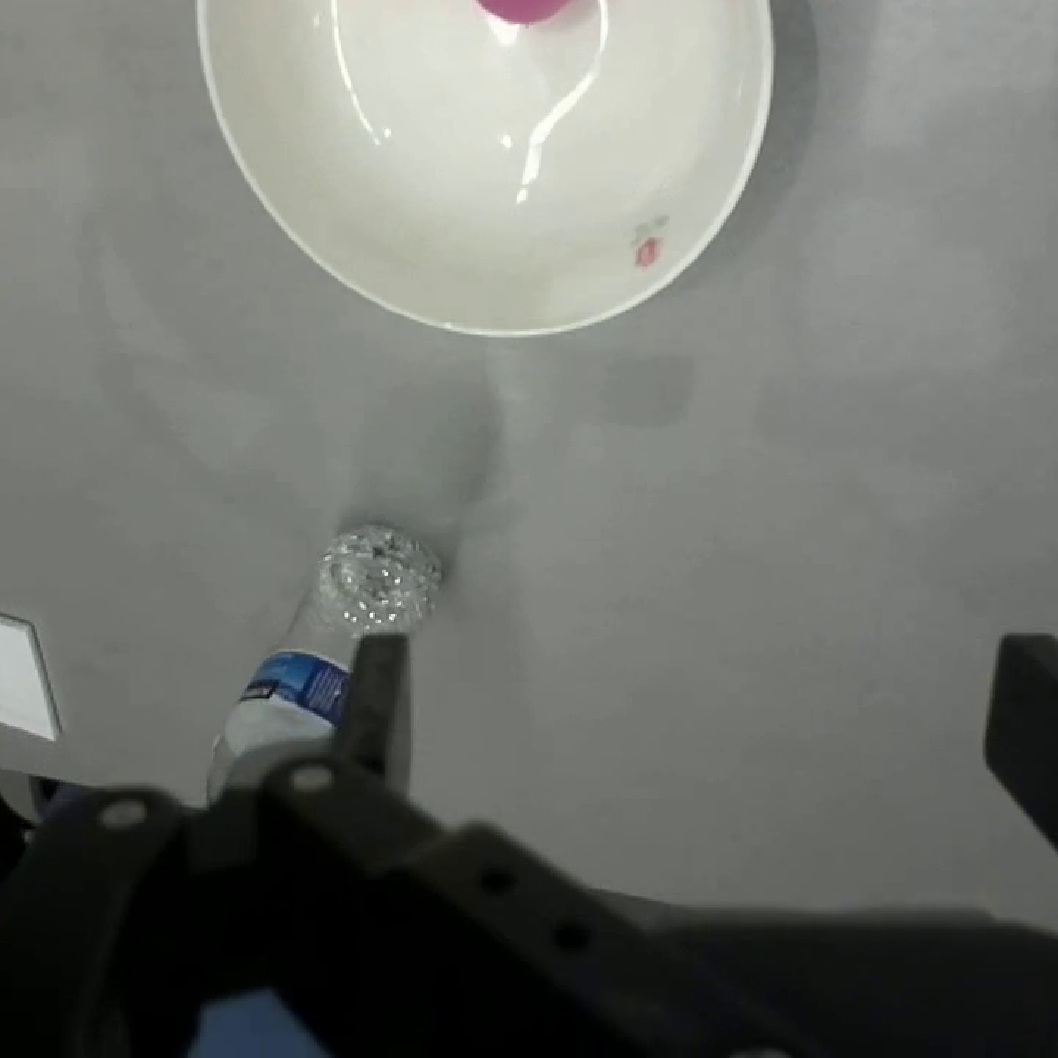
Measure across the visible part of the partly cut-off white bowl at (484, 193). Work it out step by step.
Real size ≈ 16.9 cm
Edges: (240, 168), (751, 168)
Apparent size = 751 - 240 = 511 px
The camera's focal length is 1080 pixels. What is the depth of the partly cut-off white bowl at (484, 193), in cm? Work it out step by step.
Distance = focal length · real size / apparent size = 1080 · 16.9 / 511 = 35.7 cm
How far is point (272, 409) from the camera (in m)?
0.533
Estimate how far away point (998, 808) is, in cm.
58.5
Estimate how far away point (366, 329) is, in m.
0.486
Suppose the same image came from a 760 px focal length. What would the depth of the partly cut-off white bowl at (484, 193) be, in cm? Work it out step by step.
Distance = focal length · real size / apparent size = 760 · 16.9 / 511 = 25.1 cm
